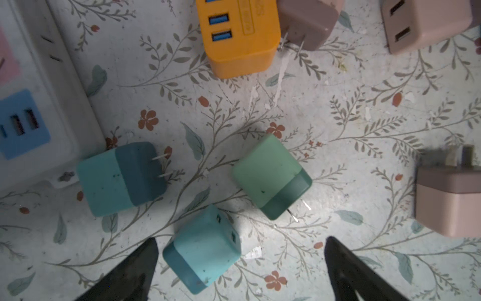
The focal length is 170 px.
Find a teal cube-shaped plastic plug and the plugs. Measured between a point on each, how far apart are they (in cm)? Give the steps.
Teal cube-shaped plastic plug: pixel (201, 250), depth ≈ 11.6 cm
Plugs: pixel (271, 174), depth ≈ 11.6 cm
Gap in the image plane ≈ 6.8 cm
Depth gap = 11.6 − 11.6 = 0.0 cm
Straight-line distance = √(gap in the image plane² + depth gap²) = √(6.8² + 0.0²) = 6.8 cm
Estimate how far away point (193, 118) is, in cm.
13.9
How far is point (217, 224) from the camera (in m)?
0.121
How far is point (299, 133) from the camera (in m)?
0.140
